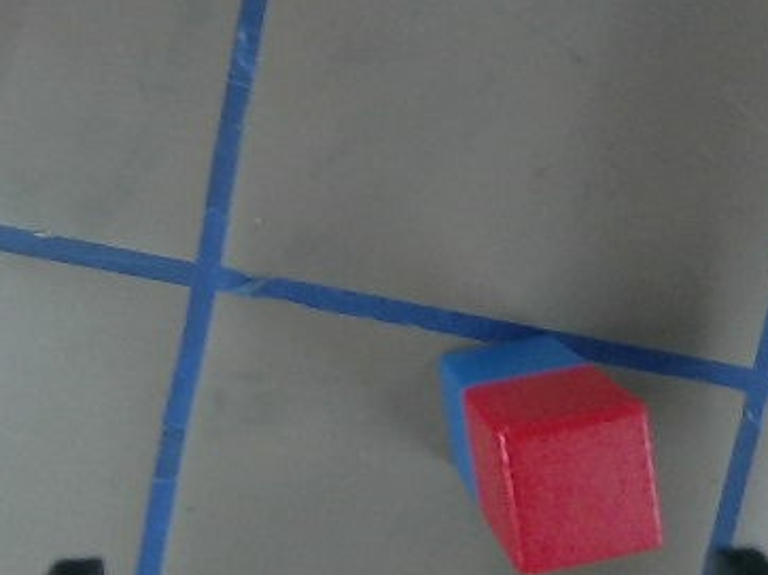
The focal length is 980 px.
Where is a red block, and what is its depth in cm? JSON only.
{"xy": [561, 442], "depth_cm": 31.4}
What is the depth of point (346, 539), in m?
0.407
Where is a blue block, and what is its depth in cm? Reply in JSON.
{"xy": [503, 361], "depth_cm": 37.8}
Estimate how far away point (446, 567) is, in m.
0.413
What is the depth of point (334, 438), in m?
0.402
